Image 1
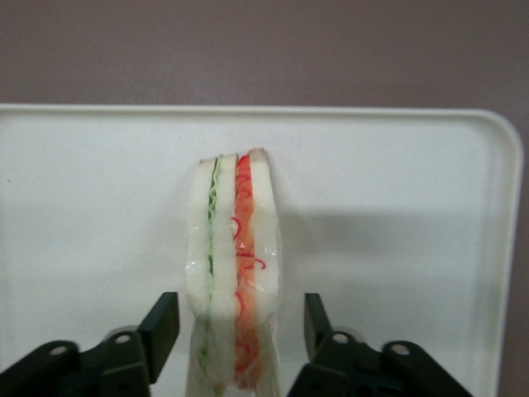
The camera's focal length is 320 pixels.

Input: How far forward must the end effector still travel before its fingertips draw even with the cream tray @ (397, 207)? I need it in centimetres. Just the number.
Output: 6.8
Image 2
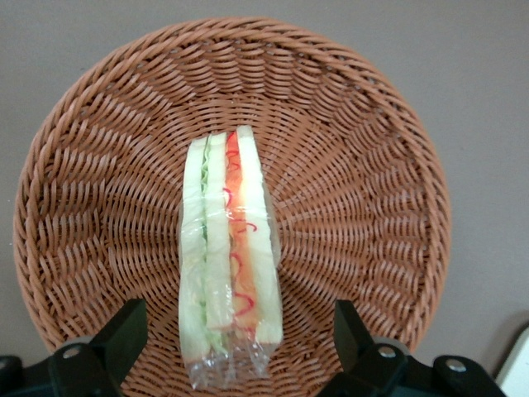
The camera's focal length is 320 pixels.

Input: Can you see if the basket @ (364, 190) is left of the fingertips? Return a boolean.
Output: false
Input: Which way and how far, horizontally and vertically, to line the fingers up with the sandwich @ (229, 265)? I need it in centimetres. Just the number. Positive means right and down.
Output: (-0.7, -2.2)
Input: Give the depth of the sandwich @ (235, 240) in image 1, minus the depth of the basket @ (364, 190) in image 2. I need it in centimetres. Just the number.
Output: -9.2
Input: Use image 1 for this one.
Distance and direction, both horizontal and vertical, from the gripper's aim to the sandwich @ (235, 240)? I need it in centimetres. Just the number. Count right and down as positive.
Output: (-0.4, -3.3)
